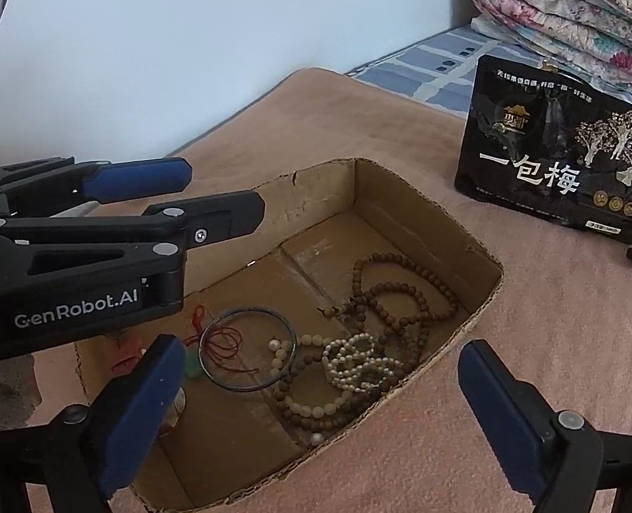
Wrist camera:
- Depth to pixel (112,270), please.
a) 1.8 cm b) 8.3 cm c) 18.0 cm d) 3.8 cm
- b) 8.3 cm
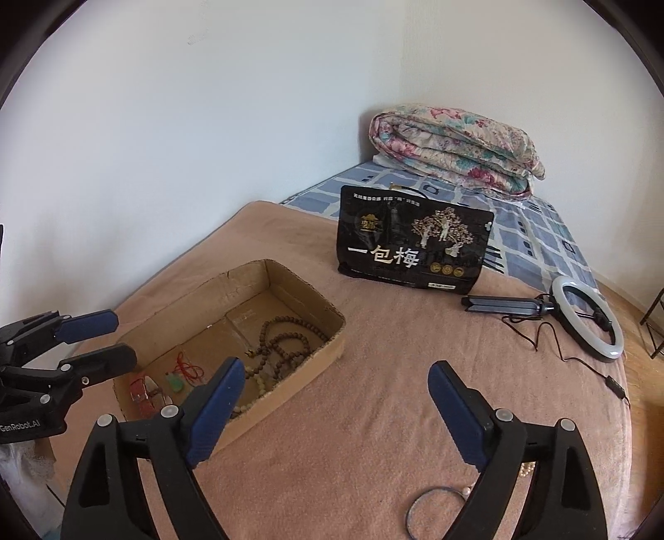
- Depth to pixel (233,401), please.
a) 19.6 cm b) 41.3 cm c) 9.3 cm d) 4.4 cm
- c) 9.3 cm
